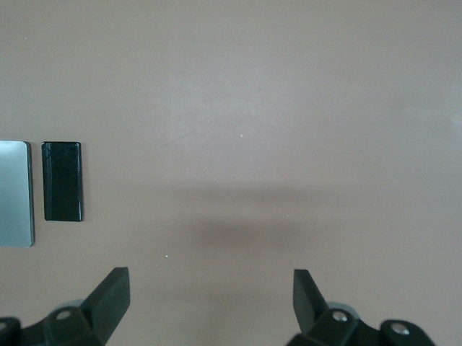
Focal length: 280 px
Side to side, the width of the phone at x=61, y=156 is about 2.9 inches.
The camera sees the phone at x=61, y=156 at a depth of 21.2 inches.
